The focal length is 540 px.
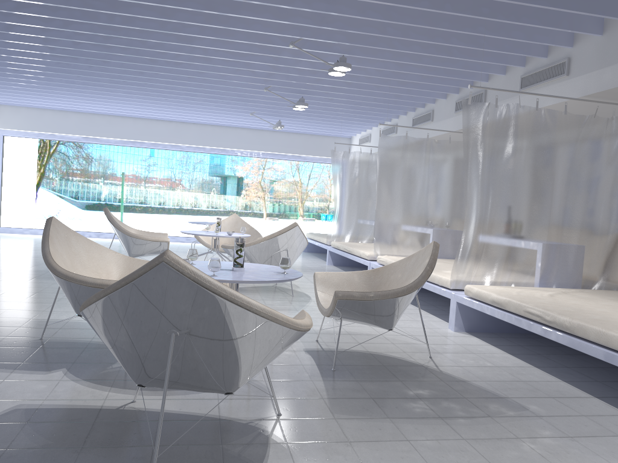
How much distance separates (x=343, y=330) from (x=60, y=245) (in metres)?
2.07

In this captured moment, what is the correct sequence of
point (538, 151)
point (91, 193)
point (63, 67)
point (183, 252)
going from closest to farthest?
point (538, 151) → point (63, 67) → point (183, 252) → point (91, 193)

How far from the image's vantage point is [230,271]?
9.75 ft

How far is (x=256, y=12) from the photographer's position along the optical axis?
4.43 m

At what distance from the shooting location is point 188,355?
6.09ft

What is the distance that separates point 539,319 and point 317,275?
145 centimetres

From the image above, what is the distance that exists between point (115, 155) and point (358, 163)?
21.0 ft

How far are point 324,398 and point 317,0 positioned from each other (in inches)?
120

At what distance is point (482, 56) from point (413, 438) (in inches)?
164

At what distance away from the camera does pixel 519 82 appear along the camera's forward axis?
5.40 m

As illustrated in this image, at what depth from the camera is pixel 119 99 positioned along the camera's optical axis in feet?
29.1

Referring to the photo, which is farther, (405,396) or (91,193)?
(91,193)

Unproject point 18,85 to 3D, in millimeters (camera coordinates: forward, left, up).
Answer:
(8244, 4476, 2254)

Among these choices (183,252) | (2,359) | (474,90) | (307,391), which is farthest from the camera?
(183,252)

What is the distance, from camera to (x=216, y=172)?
1274 centimetres

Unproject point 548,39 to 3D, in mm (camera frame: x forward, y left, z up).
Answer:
(4581, -2048, 1645)

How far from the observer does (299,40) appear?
502 centimetres

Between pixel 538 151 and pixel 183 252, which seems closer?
pixel 538 151

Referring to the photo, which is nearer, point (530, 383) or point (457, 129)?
point (530, 383)

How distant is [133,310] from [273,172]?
11.4 metres

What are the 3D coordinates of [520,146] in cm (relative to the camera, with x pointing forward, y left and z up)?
(433, -171, 69)

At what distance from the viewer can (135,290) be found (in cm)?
172

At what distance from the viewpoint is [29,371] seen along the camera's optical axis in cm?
270
